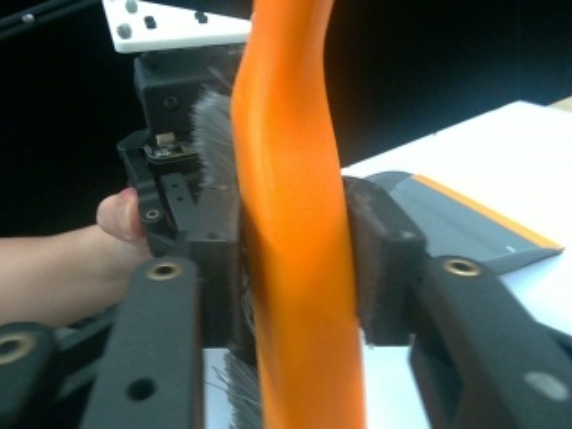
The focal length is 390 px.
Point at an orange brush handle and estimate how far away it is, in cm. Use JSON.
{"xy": [286, 156], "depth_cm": 8.3}
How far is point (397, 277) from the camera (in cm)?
7.6
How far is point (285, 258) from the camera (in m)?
0.085
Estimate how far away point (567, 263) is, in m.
0.278
